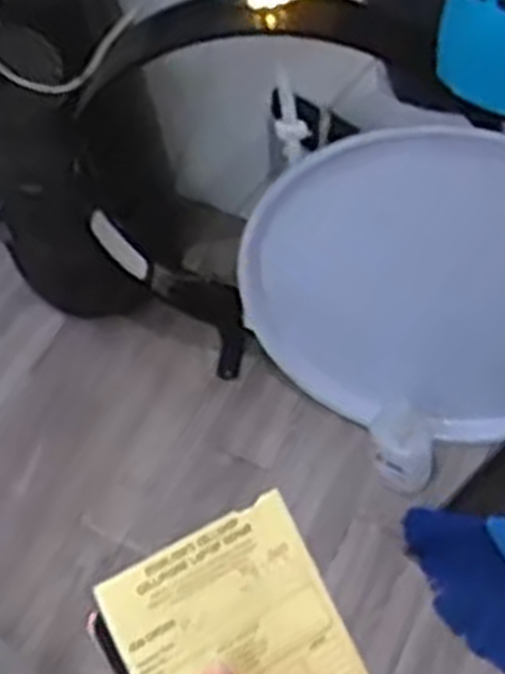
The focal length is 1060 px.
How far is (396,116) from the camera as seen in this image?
1468 millimetres

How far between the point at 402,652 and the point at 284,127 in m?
0.751

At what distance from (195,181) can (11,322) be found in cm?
40.1

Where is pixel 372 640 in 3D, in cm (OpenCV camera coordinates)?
(18.4, 46.3, 159.9)

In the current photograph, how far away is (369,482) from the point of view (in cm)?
164.7

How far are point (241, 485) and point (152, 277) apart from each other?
1.178ft

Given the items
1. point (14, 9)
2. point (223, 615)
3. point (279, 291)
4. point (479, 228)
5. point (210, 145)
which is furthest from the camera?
point (210, 145)

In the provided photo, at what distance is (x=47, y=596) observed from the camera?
1594 millimetres

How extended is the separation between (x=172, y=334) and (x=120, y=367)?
0.112 meters

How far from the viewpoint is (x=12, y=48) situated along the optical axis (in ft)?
4.254

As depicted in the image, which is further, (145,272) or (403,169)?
(145,272)

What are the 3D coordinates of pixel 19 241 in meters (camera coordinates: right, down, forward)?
(-0.361, -0.148, 1.698)

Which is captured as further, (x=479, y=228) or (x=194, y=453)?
(x=194, y=453)

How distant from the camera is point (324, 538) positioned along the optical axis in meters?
1.672

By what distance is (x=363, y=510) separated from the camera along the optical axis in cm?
164.6

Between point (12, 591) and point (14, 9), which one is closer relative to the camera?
point (14, 9)

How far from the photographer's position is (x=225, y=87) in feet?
4.994

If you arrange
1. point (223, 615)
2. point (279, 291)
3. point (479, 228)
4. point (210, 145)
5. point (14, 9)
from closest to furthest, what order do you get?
point (223, 615), point (14, 9), point (479, 228), point (279, 291), point (210, 145)

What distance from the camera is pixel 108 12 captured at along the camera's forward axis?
1424mm

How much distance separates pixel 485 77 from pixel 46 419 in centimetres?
85.0

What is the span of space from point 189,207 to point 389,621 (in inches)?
32.31

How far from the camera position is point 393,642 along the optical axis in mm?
1595

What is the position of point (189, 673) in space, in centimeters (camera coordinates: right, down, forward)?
(-2.7, 14.7, 46.5)
